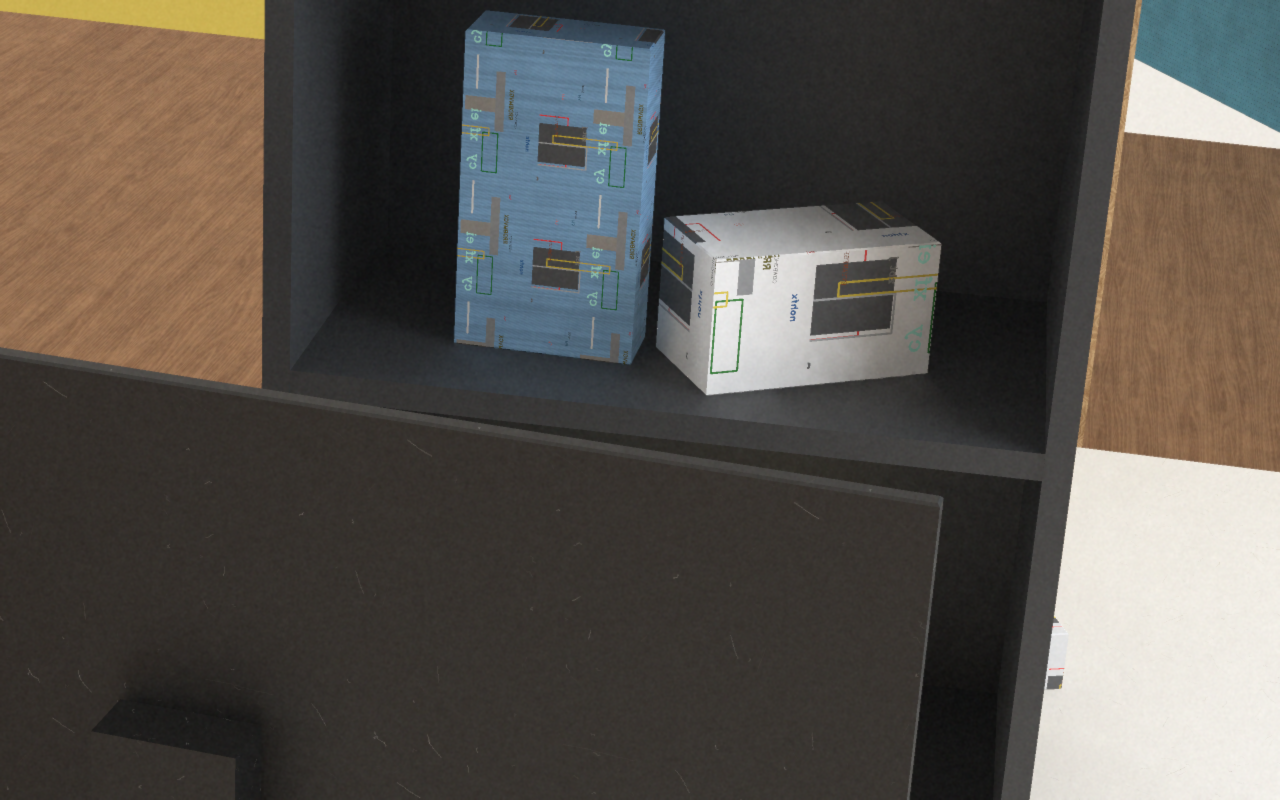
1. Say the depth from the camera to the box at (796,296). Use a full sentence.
In camera coordinates, the box at (796,296) has a depth of 1.35 m.
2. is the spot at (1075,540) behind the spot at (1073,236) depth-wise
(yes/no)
yes
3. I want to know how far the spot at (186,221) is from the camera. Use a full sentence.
Judging by eye, the spot at (186,221) is 5.11 m from the camera.
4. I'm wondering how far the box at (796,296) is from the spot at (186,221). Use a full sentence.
A straight line from the spot at (186,221) to the box at (796,296) would be 3.89 m long.
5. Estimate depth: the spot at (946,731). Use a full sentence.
The image puts the spot at (946,731) at a depth of 1.55 m.
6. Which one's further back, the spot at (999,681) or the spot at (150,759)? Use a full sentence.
Looking at the spot at (999,681) and the spot at (150,759), the one further back is the spot at (999,681).
